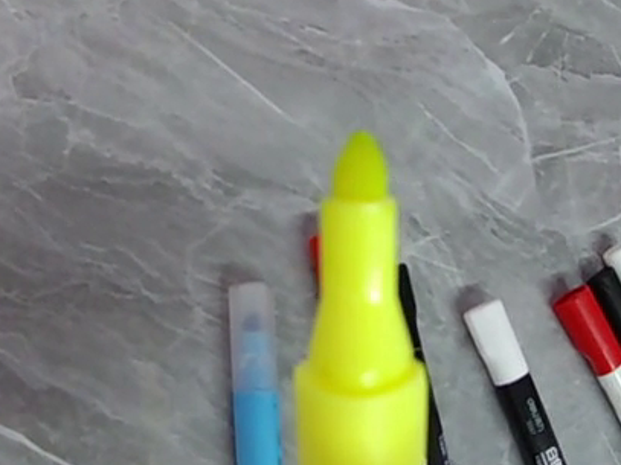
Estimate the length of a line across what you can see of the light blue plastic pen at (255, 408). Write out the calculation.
Physical size ≈ 1.5 cm
Edges: (233, 410), (280, 407)
Size in pixels = √((280 − 233)² + (410 − 407)²) = 47 px
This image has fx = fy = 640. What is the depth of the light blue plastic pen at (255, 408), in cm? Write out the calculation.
Distance = focal length × physical size / size in pixels = 640 × 1.5 / 47 = 20.4 cm
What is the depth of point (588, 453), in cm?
25.8
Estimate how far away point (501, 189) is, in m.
0.27
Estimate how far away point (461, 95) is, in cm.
27.8
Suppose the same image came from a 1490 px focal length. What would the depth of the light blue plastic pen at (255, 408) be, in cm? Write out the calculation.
Distance = focal length × physical size / size in pixels = 1490 × 1.5 / 47 = 47.6 cm
